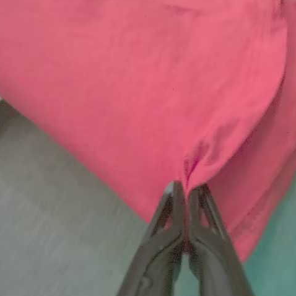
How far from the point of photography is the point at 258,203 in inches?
4.83

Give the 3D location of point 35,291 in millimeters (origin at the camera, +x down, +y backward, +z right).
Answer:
(67, -144, -52)

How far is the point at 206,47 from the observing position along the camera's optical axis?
0.181 meters

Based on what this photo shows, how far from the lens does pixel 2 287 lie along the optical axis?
5.91 inches

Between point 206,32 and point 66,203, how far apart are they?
0.429 feet

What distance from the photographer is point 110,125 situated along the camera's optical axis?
15.5cm

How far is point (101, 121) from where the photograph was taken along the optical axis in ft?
0.516

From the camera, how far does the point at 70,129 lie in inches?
6.25

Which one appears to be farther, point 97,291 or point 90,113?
point 90,113

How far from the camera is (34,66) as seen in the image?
0.183 m

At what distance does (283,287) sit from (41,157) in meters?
0.144

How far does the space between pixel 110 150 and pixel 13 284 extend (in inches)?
3.14

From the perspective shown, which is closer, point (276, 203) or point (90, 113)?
point (276, 203)

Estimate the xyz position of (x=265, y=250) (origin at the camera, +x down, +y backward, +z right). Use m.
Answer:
(0.043, -0.120, 0.049)

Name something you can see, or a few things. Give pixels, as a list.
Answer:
- red hem [194,160]

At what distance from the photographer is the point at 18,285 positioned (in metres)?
0.148

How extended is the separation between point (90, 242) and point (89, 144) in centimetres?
4.7
